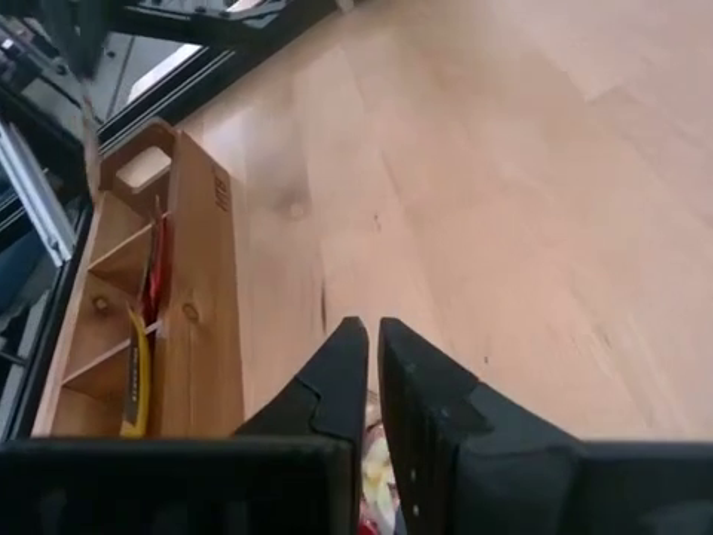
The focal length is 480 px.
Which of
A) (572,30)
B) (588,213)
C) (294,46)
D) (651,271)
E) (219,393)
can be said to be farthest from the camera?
(294,46)

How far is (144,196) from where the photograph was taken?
0.332m

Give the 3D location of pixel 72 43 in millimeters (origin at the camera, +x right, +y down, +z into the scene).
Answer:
(-138, -108, 224)

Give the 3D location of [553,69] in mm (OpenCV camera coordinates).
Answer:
(95, -96, 238)

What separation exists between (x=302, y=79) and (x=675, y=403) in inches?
12.60

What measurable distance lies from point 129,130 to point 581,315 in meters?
0.444

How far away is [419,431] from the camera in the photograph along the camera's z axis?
7.7 centimetres

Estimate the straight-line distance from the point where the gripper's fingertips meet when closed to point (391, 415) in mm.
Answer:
19

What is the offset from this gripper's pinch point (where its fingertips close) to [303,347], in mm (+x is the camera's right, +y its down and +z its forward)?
(-29, 19, 116)

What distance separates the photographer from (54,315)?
14.62 inches

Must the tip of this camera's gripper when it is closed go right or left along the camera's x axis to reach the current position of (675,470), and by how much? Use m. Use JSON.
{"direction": "right", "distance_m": 0.019}

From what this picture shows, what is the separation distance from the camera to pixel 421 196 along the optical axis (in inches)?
9.36

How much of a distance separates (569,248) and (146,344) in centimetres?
17.3

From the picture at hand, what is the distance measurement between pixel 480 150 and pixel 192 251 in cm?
15.4

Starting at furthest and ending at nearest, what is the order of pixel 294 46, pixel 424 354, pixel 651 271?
pixel 294 46
pixel 651 271
pixel 424 354

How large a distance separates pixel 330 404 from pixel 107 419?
0.682ft

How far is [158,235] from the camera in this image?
0.795 ft

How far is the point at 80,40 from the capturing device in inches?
8.87

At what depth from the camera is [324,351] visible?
85 millimetres

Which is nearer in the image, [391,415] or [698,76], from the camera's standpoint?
[391,415]

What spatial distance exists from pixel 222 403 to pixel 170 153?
0.183m

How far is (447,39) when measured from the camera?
0.297m

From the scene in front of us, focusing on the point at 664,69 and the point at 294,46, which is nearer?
the point at 664,69

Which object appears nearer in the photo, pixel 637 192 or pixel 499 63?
pixel 637 192

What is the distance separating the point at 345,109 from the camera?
0.315 m

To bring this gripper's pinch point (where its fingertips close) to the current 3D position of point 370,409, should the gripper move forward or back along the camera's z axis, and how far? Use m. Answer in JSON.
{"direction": "forward", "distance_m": 0.071}

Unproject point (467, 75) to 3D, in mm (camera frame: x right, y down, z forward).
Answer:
(61, -106, 269)
